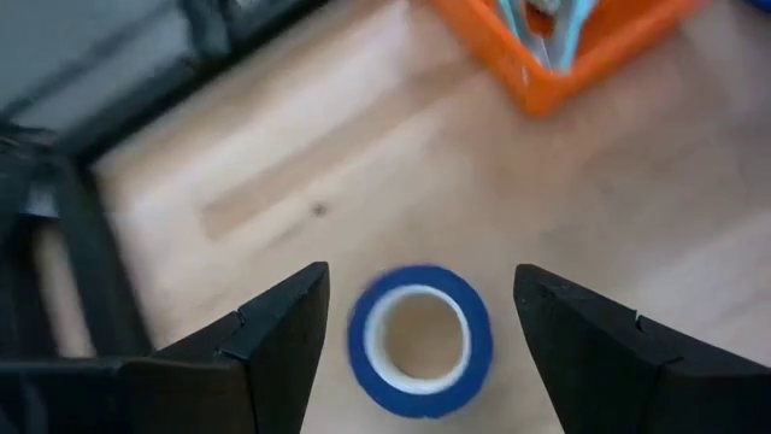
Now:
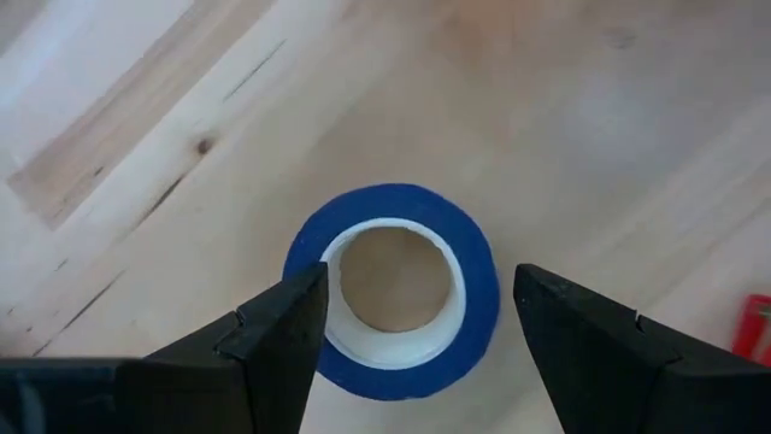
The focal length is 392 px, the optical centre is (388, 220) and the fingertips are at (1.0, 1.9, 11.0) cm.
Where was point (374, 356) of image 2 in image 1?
[402, 384]
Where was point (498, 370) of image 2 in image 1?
[491, 412]
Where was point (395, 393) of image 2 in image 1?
[415, 411]
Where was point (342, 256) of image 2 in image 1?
[390, 312]
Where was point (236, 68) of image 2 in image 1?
[352, 166]
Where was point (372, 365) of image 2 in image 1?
[400, 388]
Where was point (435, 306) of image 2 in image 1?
[449, 364]
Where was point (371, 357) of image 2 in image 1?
[400, 384]
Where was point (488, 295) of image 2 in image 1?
[485, 351]
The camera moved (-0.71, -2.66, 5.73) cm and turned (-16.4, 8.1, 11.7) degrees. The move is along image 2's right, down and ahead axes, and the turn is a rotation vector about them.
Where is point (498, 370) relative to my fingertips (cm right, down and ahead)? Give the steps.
In image 1: (491, 412)
Lens distortion: small
Without the rotation = (491, 412) rotated by (16.4, -8.1, -11.7) degrees = (449, 268)
Shift in y = 268 - 370 = -102 px
Pixels from centre = 268 - 220 = 48 px
Depth = (focal length * move down - pixels from centre * move ahead) / shift = (392 * (-2.66) - 48 * 5.73) / (-102) = (-1042.72 - 275.04) / (-102) = -1317.76 / (-102) = 12.9 cm
Right of the camera = (x - centre x) * depth / focal length = (498 - 388) * 12.9 / 392 = 3.6 cm
Down from the camera = (y - centre y) * depth / focal length = (370 - 220) * 12.9 / 392 = 4.9 cm
Offset = (right, down, depth) - fingertips = (3.6, 4.9, 12.9) - (1.0, 1.9, 11.0) = (2.6, 3.0, 1.9) cm
Would the fingertips close on that exact spot? no
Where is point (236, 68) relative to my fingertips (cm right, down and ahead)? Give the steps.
In image 1: (352, 166)
Lens distortion: small
Without the rotation = (352, 166) rotated by (16.4, -8.1, -11.7) degrees = (266, 57)
Shift in x = 266 - 236 = 30 px
Pixels from centre = 266 - 388 = -122 px
Depth = (focal length * move right - pixels from centre * move ahead) / shift = (392 * (-0.71) - (-122) * 5.73) / 30 = (-278.32 - (-699.06)) / 30 = 420.74 / 30 = 14.0 cm
Right of the camera = (x - centre x) * depth / focal length = (236 - 388) * 14.0 / 392 = -5.4 cm
Down from the camera = (y - centre y) * depth / focal length = (68 - 220) * 14.0 / 392 = -5.4 cm
Offset = (right, down, depth) - fingertips = (-5.4, -5.4, 14.0) - (1.0, 1.9, 11.0) = (-6.4, -7.3, 3.0) cm
Would the fingertips close on that exact spot? no
